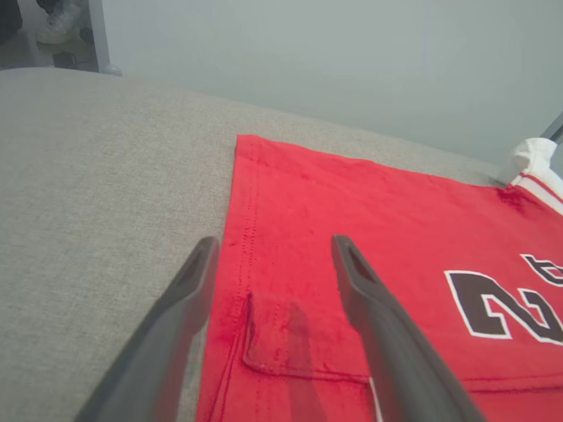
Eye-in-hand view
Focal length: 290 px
Can you tell how far the red cloth at (303,246) is from the camera? Give it in centimetres.
18
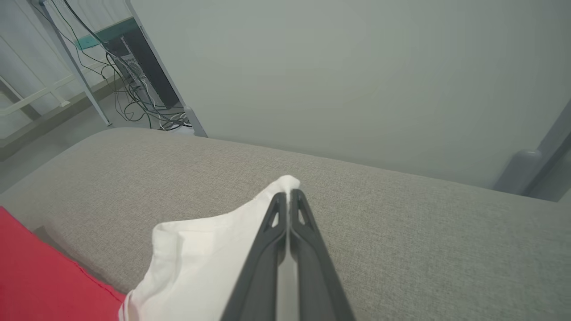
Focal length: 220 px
Can you tell how far the spot at (519,273) is from the camera? Give it in centimetres.
15
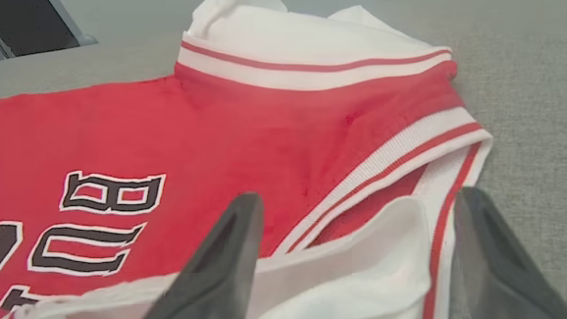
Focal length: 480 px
Can you tell how far the spot at (351,178) is from the camera? Give it in centimetres.
19
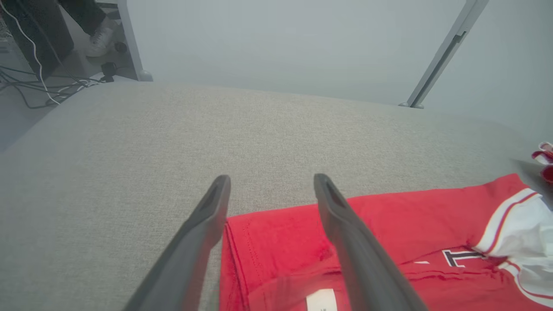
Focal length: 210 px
Can you tell how far the slanted metal post at (445,52) is from the camera? Give it in centimetres.
68
